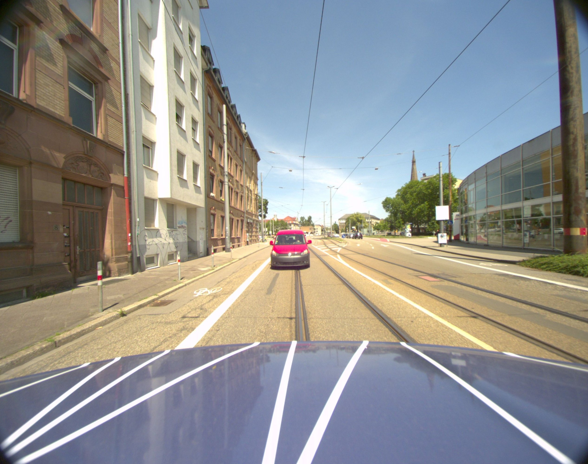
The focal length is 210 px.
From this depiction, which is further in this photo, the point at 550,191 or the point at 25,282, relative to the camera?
the point at 550,191

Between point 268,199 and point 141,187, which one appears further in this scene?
point 268,199

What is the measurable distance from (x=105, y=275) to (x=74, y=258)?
45.5 inches

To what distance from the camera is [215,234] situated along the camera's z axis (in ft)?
58.8

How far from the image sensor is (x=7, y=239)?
5124mm

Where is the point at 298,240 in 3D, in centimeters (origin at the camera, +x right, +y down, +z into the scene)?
(22, 45, 1166)

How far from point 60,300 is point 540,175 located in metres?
30.1

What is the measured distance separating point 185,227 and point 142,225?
361cm

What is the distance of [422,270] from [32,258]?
491 inches

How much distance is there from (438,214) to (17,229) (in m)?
24.5

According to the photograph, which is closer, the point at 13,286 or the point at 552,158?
the point at 13,286

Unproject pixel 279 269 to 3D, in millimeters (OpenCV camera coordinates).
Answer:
(-619, 1583, 8825)

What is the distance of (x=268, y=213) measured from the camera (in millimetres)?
49435

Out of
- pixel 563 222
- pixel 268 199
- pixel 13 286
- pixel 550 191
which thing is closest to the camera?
pixel 13 286

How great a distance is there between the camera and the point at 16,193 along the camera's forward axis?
5.28 metres

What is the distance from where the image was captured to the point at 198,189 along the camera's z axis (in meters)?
13.4

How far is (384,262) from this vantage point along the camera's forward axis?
11.3m

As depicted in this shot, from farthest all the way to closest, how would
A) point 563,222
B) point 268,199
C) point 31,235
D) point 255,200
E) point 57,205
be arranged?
point 268,199, point 255,200, point 563,222, point 57,205, point 31,235

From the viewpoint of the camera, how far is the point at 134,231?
8.69m

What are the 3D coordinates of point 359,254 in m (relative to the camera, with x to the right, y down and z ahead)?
(4.77, 1.69, 15.57)

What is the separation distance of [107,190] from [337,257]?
1211 centimetres

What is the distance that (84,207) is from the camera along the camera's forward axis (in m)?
7.12

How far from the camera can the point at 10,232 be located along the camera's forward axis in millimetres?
5200
